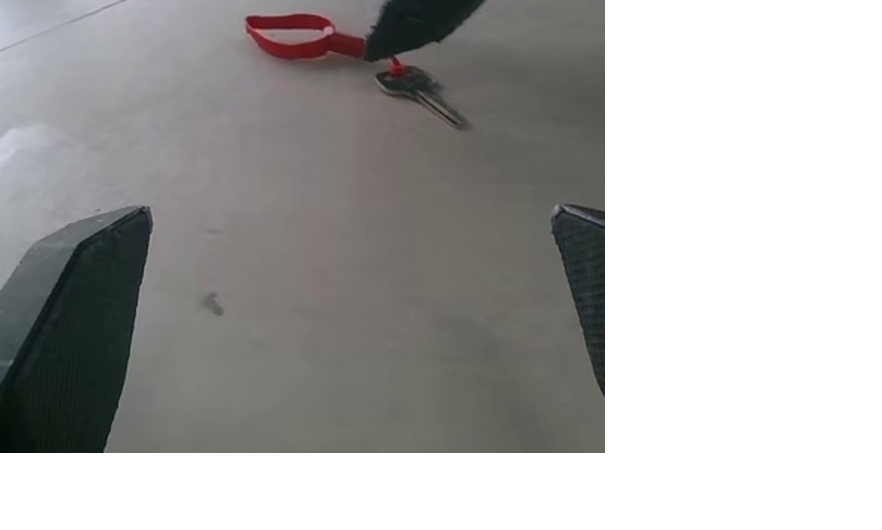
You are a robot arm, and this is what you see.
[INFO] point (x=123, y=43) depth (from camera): 0.313 m.
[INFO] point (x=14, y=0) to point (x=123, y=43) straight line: 0.146 m.
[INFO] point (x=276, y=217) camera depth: 0.182 m.
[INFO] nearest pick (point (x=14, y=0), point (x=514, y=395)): Point (x=514, y=395).
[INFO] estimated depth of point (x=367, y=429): 0.123 m.
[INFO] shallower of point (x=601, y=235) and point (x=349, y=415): Point (x=601, y=235).
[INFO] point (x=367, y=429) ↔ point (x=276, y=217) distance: 0.076 m.
